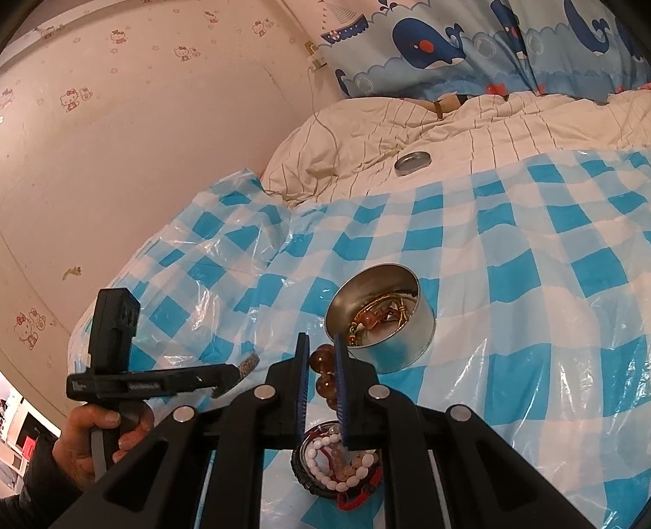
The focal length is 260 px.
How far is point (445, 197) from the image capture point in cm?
40.0

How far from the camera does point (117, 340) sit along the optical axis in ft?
0.557

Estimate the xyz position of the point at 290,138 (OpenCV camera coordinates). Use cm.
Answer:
(-12.8, -46.5, 88.2)

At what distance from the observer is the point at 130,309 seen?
0.213m

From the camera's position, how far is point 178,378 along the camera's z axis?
170 millimetres

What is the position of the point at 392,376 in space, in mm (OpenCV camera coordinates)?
(60, 99, 212)

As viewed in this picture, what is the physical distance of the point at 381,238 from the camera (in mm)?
391

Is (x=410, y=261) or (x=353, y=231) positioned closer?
(x=410, y=261)

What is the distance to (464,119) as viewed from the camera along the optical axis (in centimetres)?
61.0

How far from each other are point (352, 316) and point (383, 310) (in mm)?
35

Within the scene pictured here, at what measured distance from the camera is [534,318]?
0.150m

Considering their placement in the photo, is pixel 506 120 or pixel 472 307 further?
pixel 506 120

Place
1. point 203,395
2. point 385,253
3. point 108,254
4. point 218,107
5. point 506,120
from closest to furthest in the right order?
point 203,395 → point 385,253 → point 506,120 → point 108,254 → point 218,107

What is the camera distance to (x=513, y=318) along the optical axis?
16.9cm

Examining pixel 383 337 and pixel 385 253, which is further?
pixel 385 253

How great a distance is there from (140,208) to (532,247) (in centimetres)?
92.0

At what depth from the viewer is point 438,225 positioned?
34.7cm

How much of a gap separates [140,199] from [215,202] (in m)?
0.351

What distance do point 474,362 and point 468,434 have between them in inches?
5.48

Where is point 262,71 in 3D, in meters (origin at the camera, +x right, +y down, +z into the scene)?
(-0.301, -0.943, 0.991)

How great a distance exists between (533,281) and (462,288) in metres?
0.078

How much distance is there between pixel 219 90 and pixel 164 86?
9.49 inches

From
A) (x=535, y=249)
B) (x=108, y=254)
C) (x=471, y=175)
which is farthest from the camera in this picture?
(x=108, y=254)
